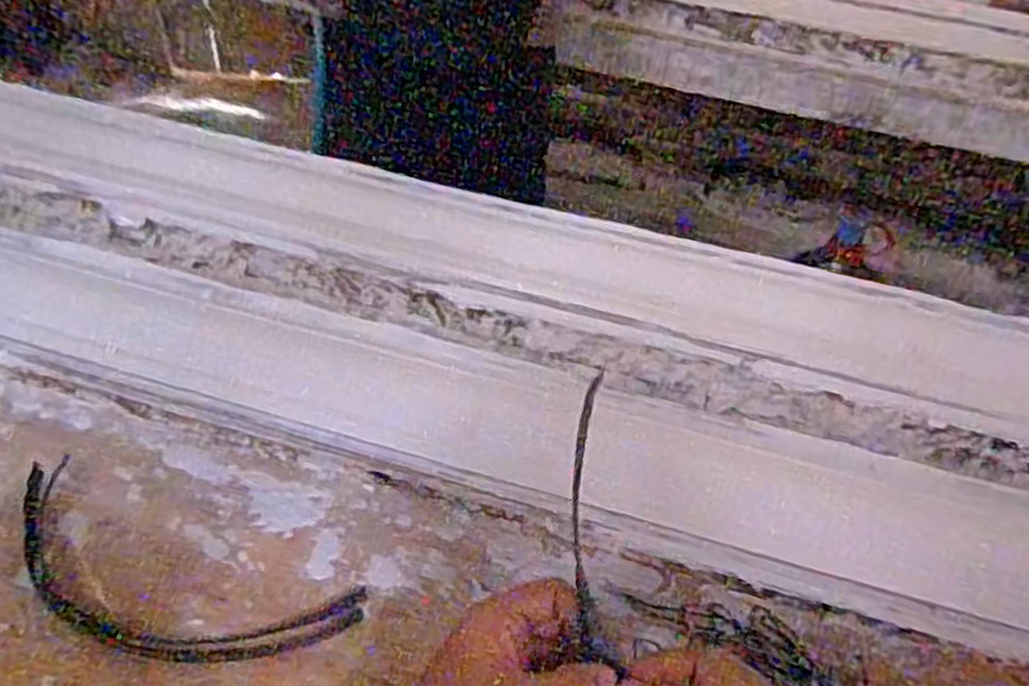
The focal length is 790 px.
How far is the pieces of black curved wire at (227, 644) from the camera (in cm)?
48.4
